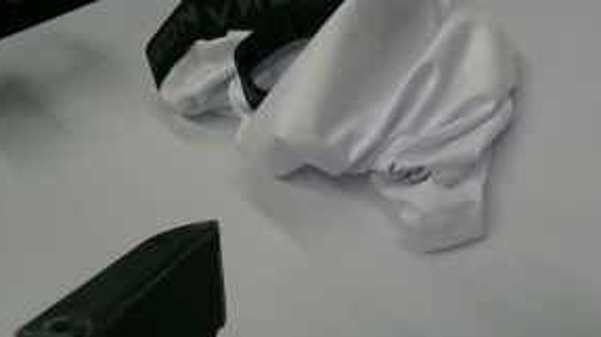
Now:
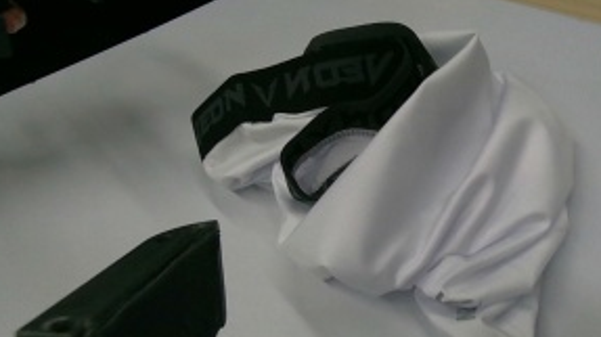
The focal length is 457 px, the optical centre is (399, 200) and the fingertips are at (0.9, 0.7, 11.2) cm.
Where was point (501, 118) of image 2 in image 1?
[446, 22]
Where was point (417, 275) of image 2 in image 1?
[370, 153]
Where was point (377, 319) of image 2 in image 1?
[335, 207]
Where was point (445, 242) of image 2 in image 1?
[396, 124]
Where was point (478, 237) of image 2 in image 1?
[428, 120]
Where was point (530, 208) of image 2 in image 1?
[476, 90]
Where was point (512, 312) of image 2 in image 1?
[462, 181]
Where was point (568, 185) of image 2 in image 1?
[512, 80]
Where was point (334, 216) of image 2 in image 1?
[288, 95]
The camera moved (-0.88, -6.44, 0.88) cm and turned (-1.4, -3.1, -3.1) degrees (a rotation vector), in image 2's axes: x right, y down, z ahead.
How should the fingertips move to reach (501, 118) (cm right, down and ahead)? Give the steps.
Same point in image 1: (446, 22)
Lens distortion: small
Without the rotation = (446, 22) rotated by (1.4, 3.1, 3.1) degrees = (482, 11)
Parallax in y = 11 - 118 = -107 px
Pixels from centre = 11 - 200 = -189 px
Depth = (focal length × move down - pixels from centre × move ahead) / parallax = (457 × (-6.44) - (-189) × 0.88) / (-107) = (-2943.08 - (-166.32)) / (-107) = -2776.76 / (-107) = 26.0 cm
Right of the camera = (x - centre x) × depth / focal length = (501 - 399) × 26.0 / 457 = 5.8 cm
Down from the camera = (y - centre y) × depth / focal length = (118 - 200) × 26.0 / 457 = -4.7 cm
Offset = (right, down, depth) - fingertips = (5.8, -4.7, 26.0) - (0.9, 0.7, 11.2) = (4.9, -5.4, 14.8) cm
Between the fingers? no
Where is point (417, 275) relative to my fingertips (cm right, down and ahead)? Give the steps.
Same point in image 1: (370, 153)
Lens distortion: small
Without the rotation = (370, 153) rotated by (1.4, 3.1, 3.1) degrees = (398, 141)
Parallax in y = 141 - 275 = -134 px
Pixels from centre = 141 - 200 = -59 px
Depth = (focal length × move down - pixels from centre × move ahead) / parallax = (457 × (-6.44) - (-59) × 0.88) / (-134) = (-2943.08 - (-51.92)) / (-134) = -2891.16 / (-134) = 21.6 cm
Right of the camera = (x - centre x) × depth / focal length = (417 - 399) × 21.6 / 457 = 0.9 cm
Down from the camera = (y - centre y) × depth / focal length = (275 - 200) × 21.6 / 457 = 3.5 cm
Offset = (right, down, depth) - fingertips = (0.9, 3.5, 21.6) - (0.9, 0.7, 11.2) = (0.0, 2.8, 10.4) cm
Between the fingers? no
